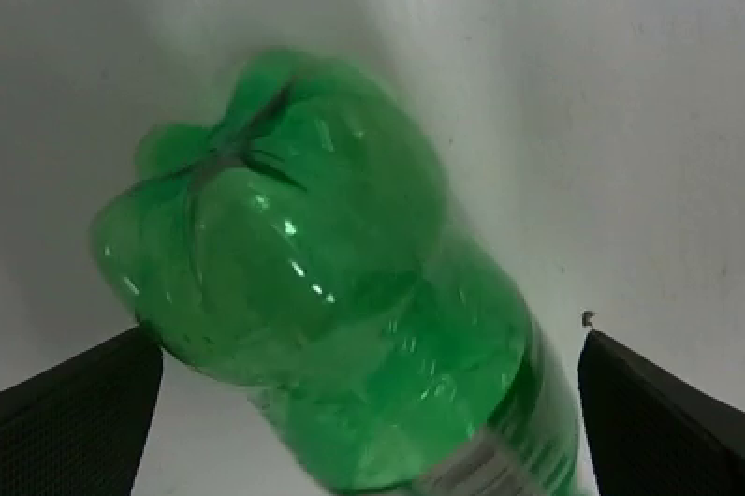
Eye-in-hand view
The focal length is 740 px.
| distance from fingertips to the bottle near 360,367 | 0.024 meters |
